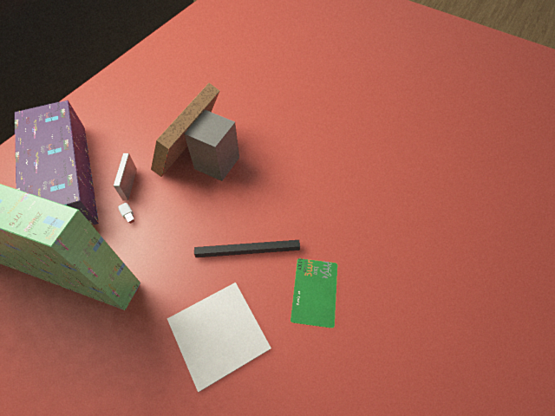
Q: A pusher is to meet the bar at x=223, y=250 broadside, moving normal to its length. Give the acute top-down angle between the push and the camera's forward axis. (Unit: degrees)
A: 5
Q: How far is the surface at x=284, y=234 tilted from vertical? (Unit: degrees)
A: 90
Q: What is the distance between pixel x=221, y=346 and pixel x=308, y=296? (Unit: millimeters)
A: 121
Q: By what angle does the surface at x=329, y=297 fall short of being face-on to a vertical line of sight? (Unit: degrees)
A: 0
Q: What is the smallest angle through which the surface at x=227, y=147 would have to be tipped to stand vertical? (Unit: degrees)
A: 0
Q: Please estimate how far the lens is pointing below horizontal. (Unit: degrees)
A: 59
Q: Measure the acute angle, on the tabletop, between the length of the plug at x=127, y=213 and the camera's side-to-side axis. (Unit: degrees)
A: 56
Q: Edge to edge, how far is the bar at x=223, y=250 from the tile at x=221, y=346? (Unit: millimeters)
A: 40
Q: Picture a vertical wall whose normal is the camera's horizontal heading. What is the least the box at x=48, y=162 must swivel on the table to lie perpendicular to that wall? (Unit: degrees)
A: 21
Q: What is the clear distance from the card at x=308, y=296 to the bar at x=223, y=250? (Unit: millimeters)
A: 12
